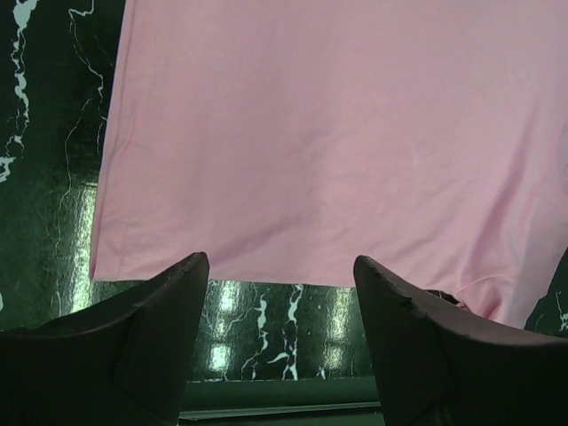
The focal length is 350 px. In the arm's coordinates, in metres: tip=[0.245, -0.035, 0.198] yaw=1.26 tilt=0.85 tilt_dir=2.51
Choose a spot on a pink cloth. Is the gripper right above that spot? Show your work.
Pink cloth: at (290, 138)
Spot straight below the gripper: (213, 222)
Error right in the image ≈ 0.075 m
Error up in the image ≈ 0.084 m
Image right, in the arm's axes = (cos(yaw), sin(yaw)) = (cos(1.26), sin(1.26)) = (0.306, 0.952)
Image up, in the arm's axes = (-sin(yaw), cos(yaw)) = (-0.952, 0.306)
Move = error right * image right + error up * image up = 0.075 * (0.306, 0.952) + 0.084 * (-0.952, 0.306) = (-0.057, 0.097) m
New position = tip + move = (0.245, -0.035) + (-0.057, 0.097) = (0.188, 0.062) m
Distance to move = sqrt((-0.057)^2 + 0.097^2) = 0.113 m
Lined up (within 0.02 m)? 0.113 >= 0.02, so no
